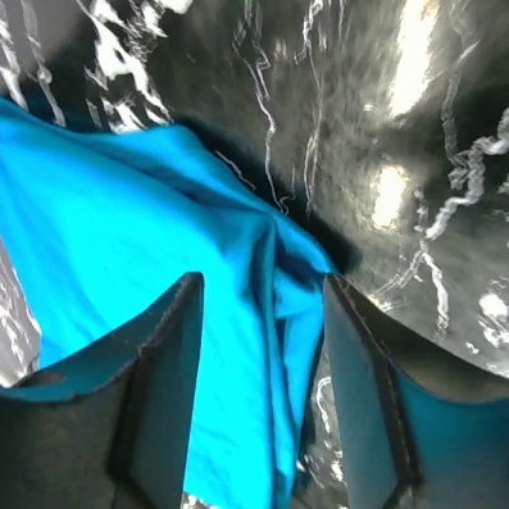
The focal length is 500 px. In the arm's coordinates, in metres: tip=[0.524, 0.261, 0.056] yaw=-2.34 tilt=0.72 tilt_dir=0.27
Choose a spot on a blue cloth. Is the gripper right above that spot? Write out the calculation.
Blue cloth: pixel (104, 217)
Spot straight below the gripper: (333, 224)
Error right in the picture: about -0.106 m
Error up in the picture: about -0.023 m
Picture right, in the arm's axes = (cos(yaw), sin(yaw)) = (cos(-2.34), sin(-2.34)) = (-0.696, -0.718)
Picture up, in the arm's axes = (-sin(yaw), cos(yaw)) = (0.718, -0.696)
Move = error right * picture right + error up * picture up = -0.106 * (-0.696, -0.718) + (-0.023) * (0.718, -0.696) = (0.057, 0.092) m
Target = tip + move = (0.524, 0.261) + (0.057, 0.092) = (0.581, 0.353) m
Length of the move = sqrt(0.057^2 + 0.092^2) = 0.108 m
Lined up (within 0.02 m)? 0.108 >= 0.02, so no
